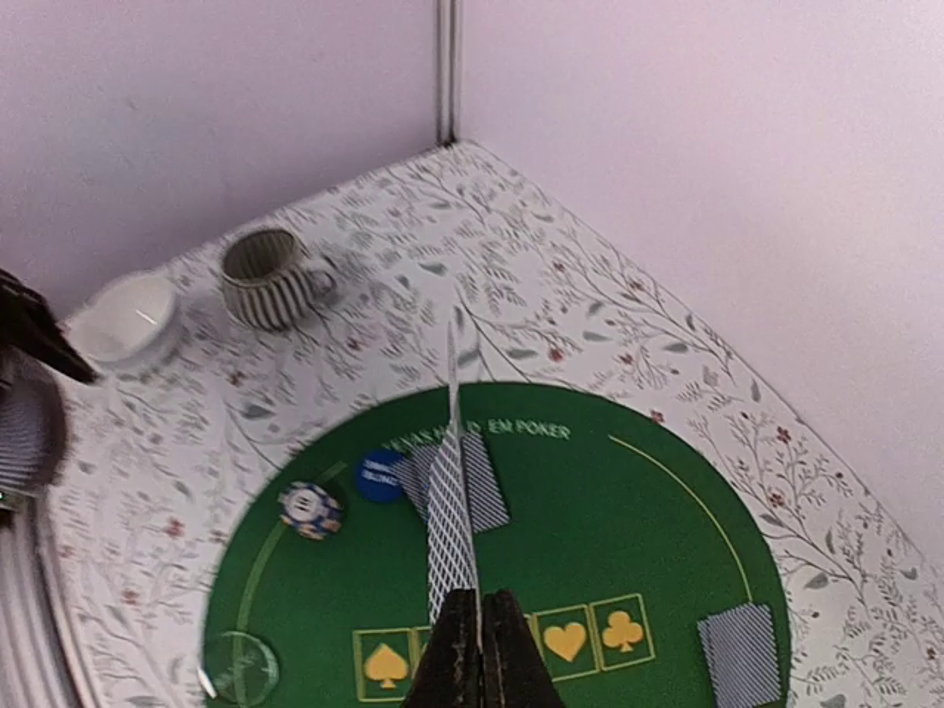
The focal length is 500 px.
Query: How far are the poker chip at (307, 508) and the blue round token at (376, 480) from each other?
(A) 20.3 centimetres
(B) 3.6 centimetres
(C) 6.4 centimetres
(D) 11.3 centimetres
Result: (C)
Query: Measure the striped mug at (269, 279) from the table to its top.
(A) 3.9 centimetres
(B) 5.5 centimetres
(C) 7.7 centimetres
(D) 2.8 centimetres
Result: (C)
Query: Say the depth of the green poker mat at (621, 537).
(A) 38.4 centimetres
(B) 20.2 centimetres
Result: (A)
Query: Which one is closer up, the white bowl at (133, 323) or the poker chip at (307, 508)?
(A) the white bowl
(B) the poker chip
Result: (B)
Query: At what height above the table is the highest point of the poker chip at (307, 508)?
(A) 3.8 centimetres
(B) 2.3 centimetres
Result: (B)
